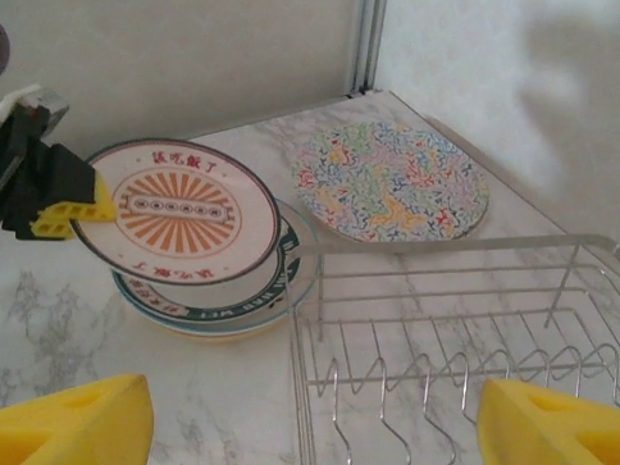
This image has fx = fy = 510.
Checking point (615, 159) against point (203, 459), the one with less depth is point (203, 459).
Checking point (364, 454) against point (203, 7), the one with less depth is point (364, 454).
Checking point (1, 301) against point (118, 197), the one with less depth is point (118, 197).
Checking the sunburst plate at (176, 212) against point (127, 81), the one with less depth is the sunburst plate at (176, 212).
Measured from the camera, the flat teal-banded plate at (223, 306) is 463 mm away.
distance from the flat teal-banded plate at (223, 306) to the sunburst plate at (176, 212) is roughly 96 mm
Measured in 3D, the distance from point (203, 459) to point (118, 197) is 223 mm.
